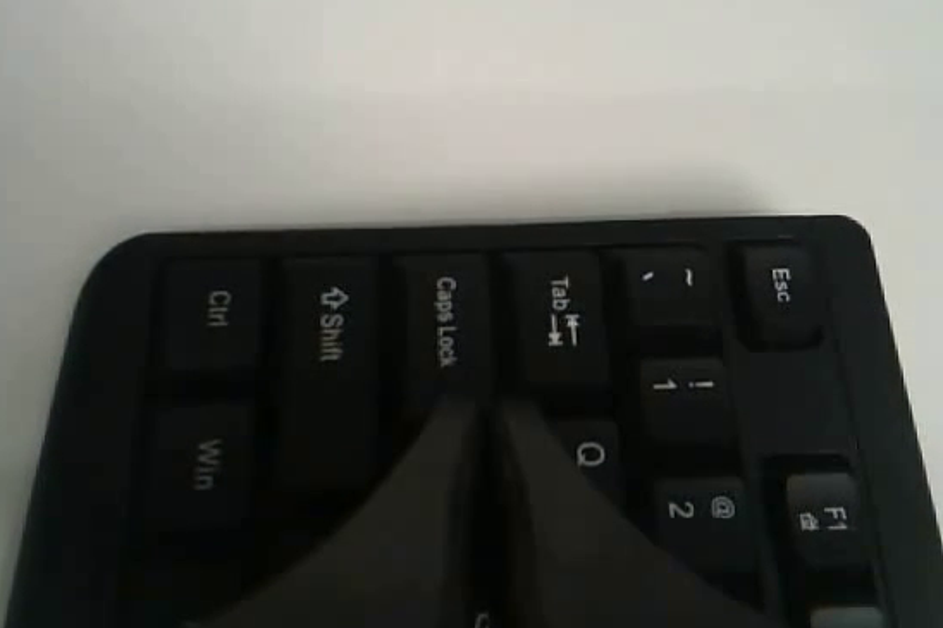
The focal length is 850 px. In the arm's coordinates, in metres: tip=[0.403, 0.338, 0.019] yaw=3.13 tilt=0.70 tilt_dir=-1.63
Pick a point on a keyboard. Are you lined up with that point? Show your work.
Keyboard: pixel (219, 317)
Where the gripper would land if lowered vertically: (472, 511)
Error right in the picture ≈ -0.042 m
Error up in the picture ≈ 0.029 m
Picture right, in the arm's axes = (cos(yaw), sin(yaw)) = (cos(3.13), sin(3.13)) = (-1.000, 0.012)
Picture up, in the arm's axes = (-sin(yaw), cos(yaw)) = (-0.012, -1.000)
Move = error right · picture right + error up · picture up = -0.042 · (-1.000, 0.012) + 0.029 · (-0.012, -1.000) = (0.042, -0.030) m
Goal = tip + move = (0.403, 0.338) + (0.042, -0.030) = (0.445, 0.308) m
Length of the move = √(0.042² + (-0.030)²) = 0.052 m
Lined up (within 0.02 m)? 0.052 ≥ 0.02, so no
